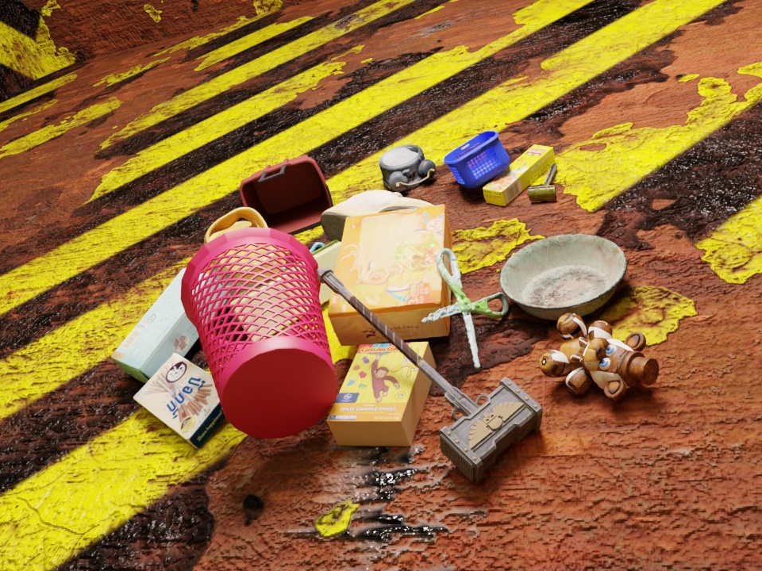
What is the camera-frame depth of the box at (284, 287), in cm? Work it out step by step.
Edge pixels: (281, 234), (280, 335)
Real size parallel to the image plane ≈ 14.7 cm
Size in the image = √((281 − 280)² + (335 − 234)²) = 101 px
Focal length ≈ 730 px
Distance = focal length × real size / size in the image = 730 × 14.7 / 101 = 106.2 cm
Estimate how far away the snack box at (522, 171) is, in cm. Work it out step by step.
Edge pixels: (486, 202), (552, 147)
Real size parallel to the image plane ≈ 14.0 cm
Size in the image = √((552 − 486)² + (202 − 147)²) = 86 px
Distance = focal length × real size / size in the image = 730 × 14.0 / 86 = 118.8 cm
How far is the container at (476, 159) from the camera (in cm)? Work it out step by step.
Edge pixels: (454, 177), (504, 147)
Real size parallel to the image plane ≈ 9.5 cm
Size in the image = √((504 − 454)² + (177 − 147)²) = 58 px
Distance = focal length × real size / size in the image = 730 × 9.5 / 58 = 119.6 cm
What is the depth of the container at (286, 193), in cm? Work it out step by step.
Edge pixels: (243, 205), (323, 174)
Real size parallel to the image plane ≈ 14.6 cm
Size in the image = √((323 − 243)² + (205 − 174)²) = 86 px
Distance = focal length × real size / size in the image = 730 × 14.6 / 86 = 123.9 cm
